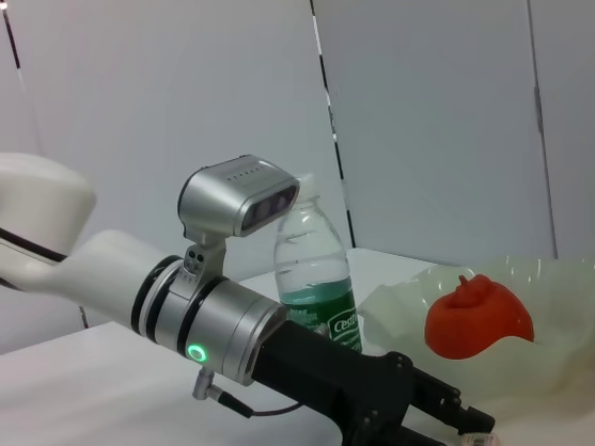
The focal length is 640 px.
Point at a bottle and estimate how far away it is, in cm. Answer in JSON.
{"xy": [312, 266], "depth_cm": 49.8}
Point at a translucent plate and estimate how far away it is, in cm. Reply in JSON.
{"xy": [575, 301], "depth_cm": 54.8}
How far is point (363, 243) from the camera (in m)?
1.00
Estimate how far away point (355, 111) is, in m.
0.93
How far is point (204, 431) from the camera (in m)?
0.51
